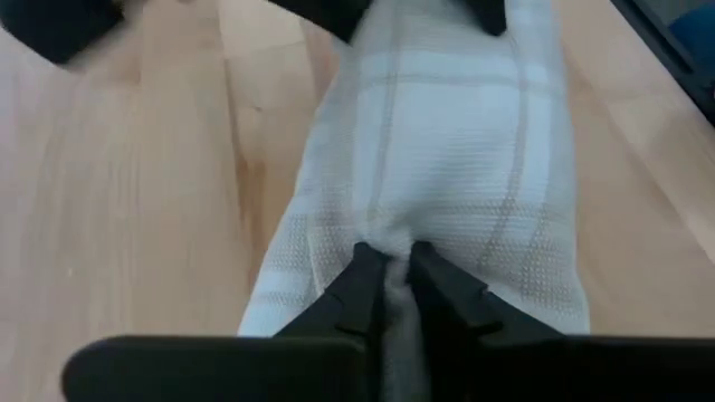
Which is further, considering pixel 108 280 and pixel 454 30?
pixel 108 280

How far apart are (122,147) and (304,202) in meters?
0.122

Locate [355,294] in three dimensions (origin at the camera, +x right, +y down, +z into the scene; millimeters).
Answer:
(-1, 18, 73)

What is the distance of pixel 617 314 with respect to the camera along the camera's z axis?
0.139 metres

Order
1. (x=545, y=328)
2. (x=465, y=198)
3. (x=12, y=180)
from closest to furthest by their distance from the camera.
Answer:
1. (x=545, y=328)
2. (x=465, y=198)
3. (x=12, y=180)

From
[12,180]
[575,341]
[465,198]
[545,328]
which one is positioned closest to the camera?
[575,341]

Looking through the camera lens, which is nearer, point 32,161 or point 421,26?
point 421,26

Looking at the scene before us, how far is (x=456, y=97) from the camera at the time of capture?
4.36 inches

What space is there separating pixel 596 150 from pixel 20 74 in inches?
12.18

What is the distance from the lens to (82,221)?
163 mm

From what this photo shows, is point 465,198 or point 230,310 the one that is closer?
point 465,198

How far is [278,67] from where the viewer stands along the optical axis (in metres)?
0.199

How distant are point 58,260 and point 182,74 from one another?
11.1 centimetres

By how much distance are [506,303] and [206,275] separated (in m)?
0.124

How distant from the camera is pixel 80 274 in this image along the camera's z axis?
153 mm

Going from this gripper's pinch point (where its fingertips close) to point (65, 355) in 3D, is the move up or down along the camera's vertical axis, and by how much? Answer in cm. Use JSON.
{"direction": "down", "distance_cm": 4.0}

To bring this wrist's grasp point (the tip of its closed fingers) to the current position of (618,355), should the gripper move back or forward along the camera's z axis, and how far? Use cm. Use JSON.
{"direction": "back", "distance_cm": 7.5}

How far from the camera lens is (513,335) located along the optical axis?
0.058m

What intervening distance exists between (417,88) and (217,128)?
0.378 ft

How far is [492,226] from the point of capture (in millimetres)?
101

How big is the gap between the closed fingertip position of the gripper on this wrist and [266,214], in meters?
0.075

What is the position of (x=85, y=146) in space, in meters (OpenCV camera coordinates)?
(-0.139, -0.029, 0.180)

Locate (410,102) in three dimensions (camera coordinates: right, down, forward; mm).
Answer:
(15, -31, 109)

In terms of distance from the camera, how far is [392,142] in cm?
10.5

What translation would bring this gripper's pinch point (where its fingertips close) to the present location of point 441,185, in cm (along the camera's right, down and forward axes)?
(1.3, -2.4, -0.6)

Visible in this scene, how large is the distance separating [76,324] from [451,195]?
155 millimetres

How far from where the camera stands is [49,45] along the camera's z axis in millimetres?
101
